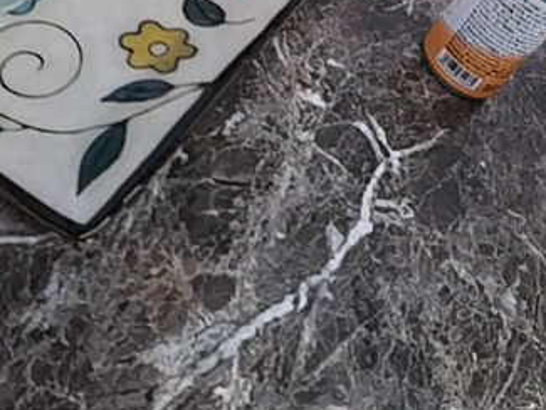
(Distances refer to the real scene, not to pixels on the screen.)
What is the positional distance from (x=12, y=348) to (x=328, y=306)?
4.86 inches

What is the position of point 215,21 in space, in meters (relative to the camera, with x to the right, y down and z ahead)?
(-0.026, -0.089, 0.270)

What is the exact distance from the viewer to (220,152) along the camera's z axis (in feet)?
0.816

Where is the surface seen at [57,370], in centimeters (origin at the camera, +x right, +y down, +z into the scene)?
(-7.4, 5.7, 18.5)

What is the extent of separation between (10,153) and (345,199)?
0.470 ft

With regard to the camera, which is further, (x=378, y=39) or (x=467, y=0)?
(x=378, y=39)

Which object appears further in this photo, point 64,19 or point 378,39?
point 378,39

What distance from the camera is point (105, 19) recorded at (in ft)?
0.832

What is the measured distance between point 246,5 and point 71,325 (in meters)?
0.177

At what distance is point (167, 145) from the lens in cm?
22.1

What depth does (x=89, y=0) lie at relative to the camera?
0.256 m

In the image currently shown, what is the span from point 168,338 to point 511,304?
16.6cm

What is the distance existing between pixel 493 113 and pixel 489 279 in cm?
11.1

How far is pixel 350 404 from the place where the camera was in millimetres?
214

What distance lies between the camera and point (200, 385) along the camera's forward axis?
19.9 cm

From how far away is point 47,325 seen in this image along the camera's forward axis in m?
0.191

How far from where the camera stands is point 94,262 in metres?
0.208

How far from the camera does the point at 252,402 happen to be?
0.202 m

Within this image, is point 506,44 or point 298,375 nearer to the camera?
point 298,375

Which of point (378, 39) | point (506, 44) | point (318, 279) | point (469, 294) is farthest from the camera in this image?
point (378, 39)

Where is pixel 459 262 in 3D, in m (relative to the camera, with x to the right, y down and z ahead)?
(0.089, 0.026, 0.264)

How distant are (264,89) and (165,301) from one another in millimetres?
117

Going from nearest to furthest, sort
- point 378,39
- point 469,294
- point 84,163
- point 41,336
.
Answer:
point 41,336
point 84,163
point 469,294
point 378,39
